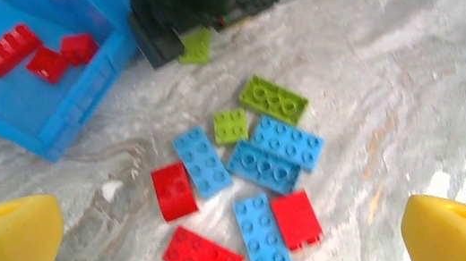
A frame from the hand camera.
If the photo were cut vertically halfway between the red neighbour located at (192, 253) and the blue brick located at (270, 257), would the blue brick located at (270, 257) be on the left or right piece?
A. right B. left
A.
If I exchange the positions of the red neighbour and the blue brick located at (270, 257), which way does the blue brick located at (270, 257) travel in this photo, right or left?
A. left B. right
A.
